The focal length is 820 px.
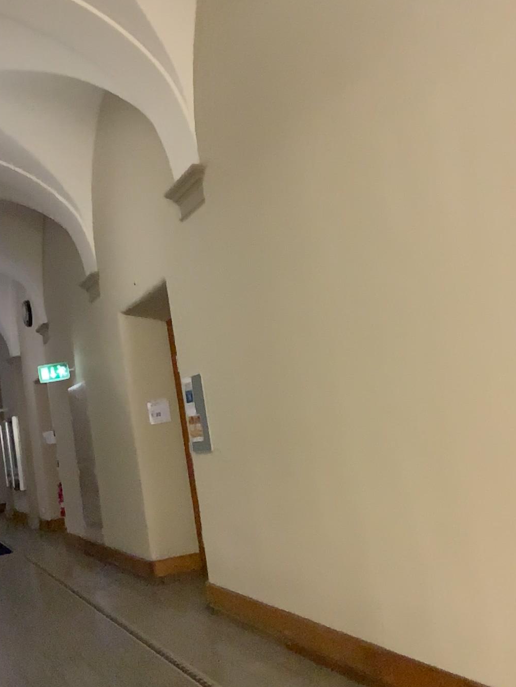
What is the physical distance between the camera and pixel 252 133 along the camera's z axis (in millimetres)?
4882

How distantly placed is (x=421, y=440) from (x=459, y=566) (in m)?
0.56

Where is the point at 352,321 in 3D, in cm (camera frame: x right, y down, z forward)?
(47, -11, 407)

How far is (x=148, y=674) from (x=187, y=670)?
0.78ft

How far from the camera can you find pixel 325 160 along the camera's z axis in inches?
163

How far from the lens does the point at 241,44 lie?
492cm

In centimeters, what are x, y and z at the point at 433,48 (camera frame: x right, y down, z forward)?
(71, -119, 328)

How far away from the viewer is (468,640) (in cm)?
348

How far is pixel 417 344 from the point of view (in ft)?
11.8

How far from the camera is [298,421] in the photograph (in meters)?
4.72

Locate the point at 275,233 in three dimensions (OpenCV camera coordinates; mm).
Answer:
(103, -642, 4727)

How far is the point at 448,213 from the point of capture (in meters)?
3.30

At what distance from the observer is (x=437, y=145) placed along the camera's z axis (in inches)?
131

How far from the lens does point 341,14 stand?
3.86m
